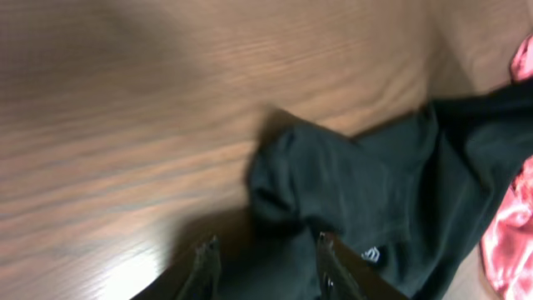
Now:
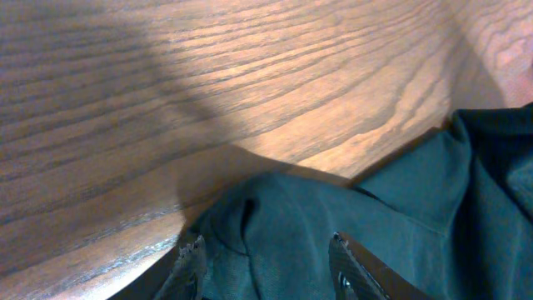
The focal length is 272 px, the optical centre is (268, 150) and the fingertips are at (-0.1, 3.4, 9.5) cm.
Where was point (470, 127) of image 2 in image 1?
[440, 112]
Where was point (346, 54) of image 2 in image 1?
[351, 54]
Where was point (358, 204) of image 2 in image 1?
[355, 153]
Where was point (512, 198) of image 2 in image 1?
[465, 163]
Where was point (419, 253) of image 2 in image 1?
[391, 189]
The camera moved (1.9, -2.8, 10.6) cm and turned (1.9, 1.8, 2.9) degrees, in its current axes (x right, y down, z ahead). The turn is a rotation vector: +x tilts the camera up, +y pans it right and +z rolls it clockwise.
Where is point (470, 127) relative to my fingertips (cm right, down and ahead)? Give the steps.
Same point in image 1: (440, 112)
Lens distortion: small
With the camera's turn undone = (440, 112) rotated by (-1.9, -1.8, -2.9) degrees = (426, 114)
Shift in x = 426 - 470 = -44 px
Pixels from centre = 426 - 268 = 158 px
Depth = (focal length × move right - pixels from centre × move ahead) / shift = (272 × 1.9 - 158 × 10.6) / (-44) = (516.8 - 1674.8) / (-44) = -1158 / (-44) = 26.3 cm
Right of the camera ≈ 20.0 cm
Down from the camera ≈ -2.2 cm
From the fingertips = (right, down, depth) - fingertips = (20.0, -2.2, 26.3) - (-0.1, 3.4, 9.5) = (20.1, -5.6, 16.8) cm
Is that point where the fingertips would close? no
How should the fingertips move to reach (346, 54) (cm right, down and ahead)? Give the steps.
Same point in image 1: (351, 54)
Lens distortion: small, but there's too little parallax to triangulate reliably
Depth ≈ 20.5 cm
Right of the camera = (x - centre x) × depth / focal length = (346 - 268) × 20.5 / 272 = 5.9 cm
Down from the camera = (y - centre y) × depth / focal length = (54 - 150) × 20.5 / 272 = -7.2 cm
From the fingertips = (right, down, depth) - fingertips = (5.9, -7.2, 20.5) - (-0.1, 3.4, 9.5) = (6.0, -10.6, 11.0) cm
Is that point where the fingertips would close? no
